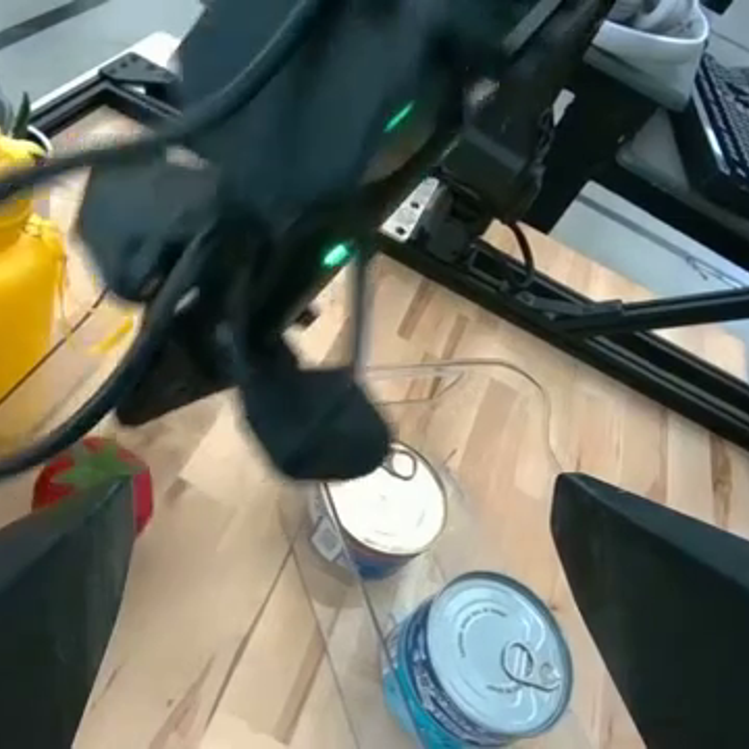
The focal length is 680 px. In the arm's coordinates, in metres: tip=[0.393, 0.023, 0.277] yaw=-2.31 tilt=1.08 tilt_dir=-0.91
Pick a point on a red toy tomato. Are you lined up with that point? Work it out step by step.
Red toy tomato: pixel (96, 460)
Spot straight below the gripper: below the picture
Error right in the picture: about -0.048 m
Error up in the picture: about 0.154 m
Picture right, in the arm's axes = (cos(yaw), sin(yaw)) = (cos(-2.31), sin(-2.31)) = (-0.674, -0.739)
Picture up, in the arm's axes = (-sin(yaw), cos(yaw)) = (0.739, -0.674)
Move = error right * picture right + error up * picture up = -0.048 * (-0.674, -0.739) + 0.154 * (0.739, -0.674) = (0.146, -0.068) m
Goal = tip + move = (0.393, 0.023) + (0.146, -0.068) = (0.539, -0.045) m
Length of the move = sqrt(0.146^2 + (-0.068)^2) = 0.161 m
Lined up (within 0.02 m)? 0.161 >= 0.02, so no
